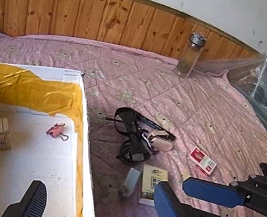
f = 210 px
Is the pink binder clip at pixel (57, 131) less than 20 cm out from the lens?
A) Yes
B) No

B

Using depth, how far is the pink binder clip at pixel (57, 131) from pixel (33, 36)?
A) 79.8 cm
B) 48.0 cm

B

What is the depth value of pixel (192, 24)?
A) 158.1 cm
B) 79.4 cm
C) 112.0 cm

B

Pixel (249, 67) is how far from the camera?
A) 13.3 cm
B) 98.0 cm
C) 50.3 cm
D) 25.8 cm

B

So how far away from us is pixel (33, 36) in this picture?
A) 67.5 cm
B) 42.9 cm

A

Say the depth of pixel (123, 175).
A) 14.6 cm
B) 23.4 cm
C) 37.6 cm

C

